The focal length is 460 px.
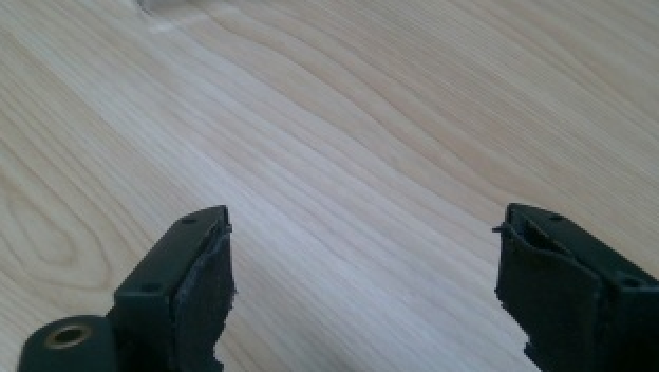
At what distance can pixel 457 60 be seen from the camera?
0.222 meters

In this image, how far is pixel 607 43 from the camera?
0.254 metres

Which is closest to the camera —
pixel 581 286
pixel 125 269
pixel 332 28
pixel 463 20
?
pixel 581 286

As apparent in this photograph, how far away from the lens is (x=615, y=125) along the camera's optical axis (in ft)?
0.708

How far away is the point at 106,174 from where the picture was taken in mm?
155

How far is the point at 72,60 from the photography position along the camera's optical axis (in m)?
0.181

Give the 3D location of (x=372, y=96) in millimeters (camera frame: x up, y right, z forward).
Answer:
(38, 19, 199)

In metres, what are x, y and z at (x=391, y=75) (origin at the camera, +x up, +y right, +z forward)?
(0.050, 0.028, 0.208)

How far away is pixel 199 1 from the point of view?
8.43 inches

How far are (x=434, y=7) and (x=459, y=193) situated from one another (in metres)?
0.118

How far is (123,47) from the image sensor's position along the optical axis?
0.620ft

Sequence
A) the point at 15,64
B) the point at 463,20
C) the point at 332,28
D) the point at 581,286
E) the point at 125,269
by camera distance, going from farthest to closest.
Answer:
the point at 463,20, the point at 332,28, the point at 15,64, the point at 125,269, the point at 581,286

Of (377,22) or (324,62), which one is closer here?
(324,62)

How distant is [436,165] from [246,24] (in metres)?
0.107

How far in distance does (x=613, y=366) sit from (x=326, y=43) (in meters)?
0.178

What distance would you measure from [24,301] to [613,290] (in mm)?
142

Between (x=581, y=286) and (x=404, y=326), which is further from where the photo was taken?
(x=404, y=326)

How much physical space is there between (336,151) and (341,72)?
0.044 metres

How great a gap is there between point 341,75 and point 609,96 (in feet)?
0.445

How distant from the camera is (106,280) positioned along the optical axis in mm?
134

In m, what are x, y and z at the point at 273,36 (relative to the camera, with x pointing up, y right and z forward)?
(0.067, -0.025, 0.209)

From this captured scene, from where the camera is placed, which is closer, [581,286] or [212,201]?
[581,286]

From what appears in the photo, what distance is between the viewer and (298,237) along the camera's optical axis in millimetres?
154
